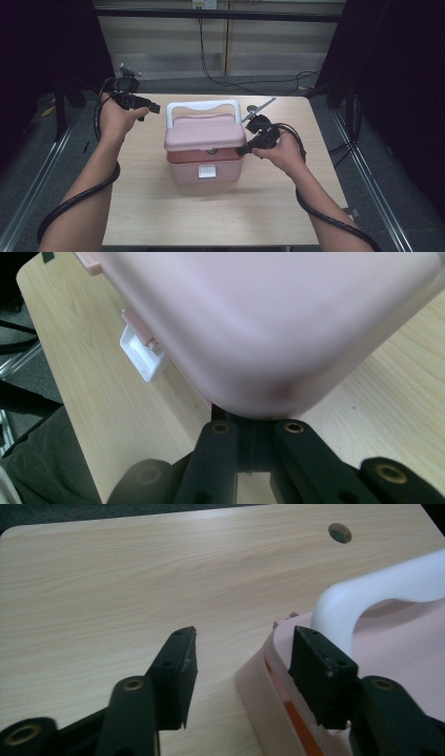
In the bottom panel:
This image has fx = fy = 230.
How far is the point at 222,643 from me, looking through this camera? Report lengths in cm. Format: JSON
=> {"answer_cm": 31.8}
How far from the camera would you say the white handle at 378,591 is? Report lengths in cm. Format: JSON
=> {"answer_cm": 14.4}
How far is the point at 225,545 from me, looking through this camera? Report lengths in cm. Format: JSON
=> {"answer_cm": 37.8}
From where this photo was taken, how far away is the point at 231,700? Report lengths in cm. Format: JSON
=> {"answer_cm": 29.3}
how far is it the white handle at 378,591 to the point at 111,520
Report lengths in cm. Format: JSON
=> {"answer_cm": 37.8}
